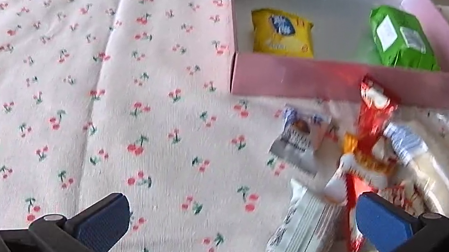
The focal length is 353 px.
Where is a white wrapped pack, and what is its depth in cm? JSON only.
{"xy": [292, 251], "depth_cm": 18.1}
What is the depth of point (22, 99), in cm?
26.4
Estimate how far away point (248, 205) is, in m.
0.229
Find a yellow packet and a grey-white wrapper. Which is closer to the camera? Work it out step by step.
Yellow packet: pixel (283, 32), depth ~ 31.4 cm
Grey-white wrapper: pixel (300, 137), depth ~ 24.8 cm
Compare the depths: 24.8 < 31.4
Closer to the camera: grey-white wrapper
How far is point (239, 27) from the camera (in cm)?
34.6
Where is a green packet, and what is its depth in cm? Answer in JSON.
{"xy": [404, 39], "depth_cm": 30.4}
